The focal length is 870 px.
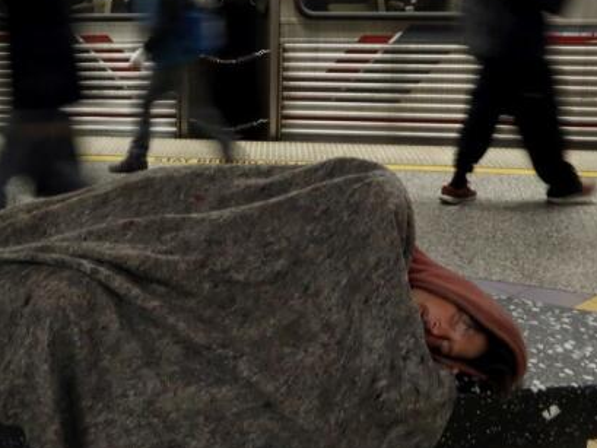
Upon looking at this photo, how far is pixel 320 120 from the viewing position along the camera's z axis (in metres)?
6.73

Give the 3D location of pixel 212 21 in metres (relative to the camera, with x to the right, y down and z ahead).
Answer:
(-0.49, -1.15, 4.88)

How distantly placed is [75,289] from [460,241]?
10.2 feet

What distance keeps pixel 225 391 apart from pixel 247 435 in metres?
0.11

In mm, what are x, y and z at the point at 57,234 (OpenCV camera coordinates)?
(-612, 29, 2168)

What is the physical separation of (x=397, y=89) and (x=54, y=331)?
5.06 meters

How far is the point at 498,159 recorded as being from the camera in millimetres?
6545

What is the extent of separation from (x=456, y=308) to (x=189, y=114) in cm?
480

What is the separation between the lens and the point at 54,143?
3.73 metres

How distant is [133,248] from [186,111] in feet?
16.1

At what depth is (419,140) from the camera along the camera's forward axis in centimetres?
676

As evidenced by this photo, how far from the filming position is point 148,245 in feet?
6.64

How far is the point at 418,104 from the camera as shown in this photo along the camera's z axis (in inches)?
262

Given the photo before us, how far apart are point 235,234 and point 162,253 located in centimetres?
17

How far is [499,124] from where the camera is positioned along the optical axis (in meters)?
7.11

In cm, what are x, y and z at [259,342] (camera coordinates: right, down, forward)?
(-10, 26, 201)

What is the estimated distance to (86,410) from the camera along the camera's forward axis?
6.34 feet

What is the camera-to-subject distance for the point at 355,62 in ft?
21.6
